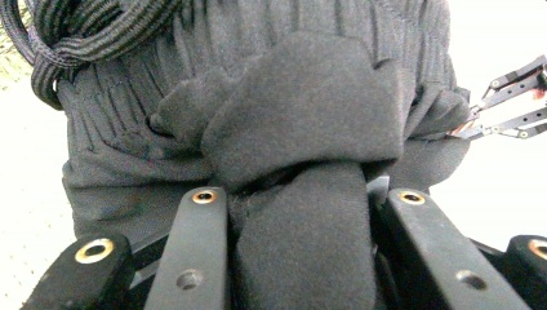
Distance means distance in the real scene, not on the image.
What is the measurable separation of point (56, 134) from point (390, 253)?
33.7 cm

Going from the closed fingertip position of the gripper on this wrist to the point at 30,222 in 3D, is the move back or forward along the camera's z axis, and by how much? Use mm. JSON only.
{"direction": "forward", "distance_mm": 152}

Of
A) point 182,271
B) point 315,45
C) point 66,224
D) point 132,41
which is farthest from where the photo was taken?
point 66,224

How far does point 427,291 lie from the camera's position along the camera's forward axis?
5.2cm

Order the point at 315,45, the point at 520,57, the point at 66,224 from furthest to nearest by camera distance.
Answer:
1. the point at 520,57
2. the point at 66,224
3. the point at 315,45

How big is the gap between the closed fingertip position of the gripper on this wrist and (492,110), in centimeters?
33.3

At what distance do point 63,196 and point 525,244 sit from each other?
33.8 centimetres

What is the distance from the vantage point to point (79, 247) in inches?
2.40

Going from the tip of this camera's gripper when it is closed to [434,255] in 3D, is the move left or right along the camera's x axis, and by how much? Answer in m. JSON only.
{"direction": "right", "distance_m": 0.022}

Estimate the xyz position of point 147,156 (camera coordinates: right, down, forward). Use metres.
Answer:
(-0.046, 0.001, 0.102)

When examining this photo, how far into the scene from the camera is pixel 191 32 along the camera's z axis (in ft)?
0.300

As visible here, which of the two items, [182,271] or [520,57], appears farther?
[520,57]

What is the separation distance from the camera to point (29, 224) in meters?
0.263

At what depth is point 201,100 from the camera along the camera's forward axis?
8.5cm

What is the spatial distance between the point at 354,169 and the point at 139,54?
3.35 inches

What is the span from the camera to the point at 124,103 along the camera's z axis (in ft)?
0.336

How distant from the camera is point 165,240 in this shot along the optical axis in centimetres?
7.4

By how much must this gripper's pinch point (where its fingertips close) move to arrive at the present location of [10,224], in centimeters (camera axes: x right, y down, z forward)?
(-25.5, 6.2, 14.8)

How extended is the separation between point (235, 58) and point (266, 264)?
0.195 feet

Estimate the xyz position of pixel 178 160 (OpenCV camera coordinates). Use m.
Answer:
(-0.034, 0.002, 0.100)

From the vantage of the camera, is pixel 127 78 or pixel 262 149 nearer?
pixel 262 149

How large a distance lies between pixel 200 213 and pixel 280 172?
0.023 meters

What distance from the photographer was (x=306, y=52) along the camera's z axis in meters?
0.073

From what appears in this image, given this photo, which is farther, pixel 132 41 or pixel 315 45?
pixel 132 41

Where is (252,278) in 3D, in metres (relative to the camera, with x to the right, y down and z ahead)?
(-0.005, 0.028, 0.063)

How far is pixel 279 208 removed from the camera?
0.069 meters
